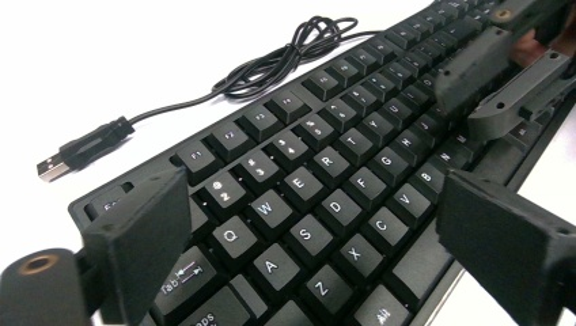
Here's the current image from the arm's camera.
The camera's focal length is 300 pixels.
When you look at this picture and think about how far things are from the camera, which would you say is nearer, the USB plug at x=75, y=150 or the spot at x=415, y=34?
The USB plug at x=75, y=150.
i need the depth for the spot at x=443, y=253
0.125 meters.
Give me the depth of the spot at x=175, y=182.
0.085 meters.
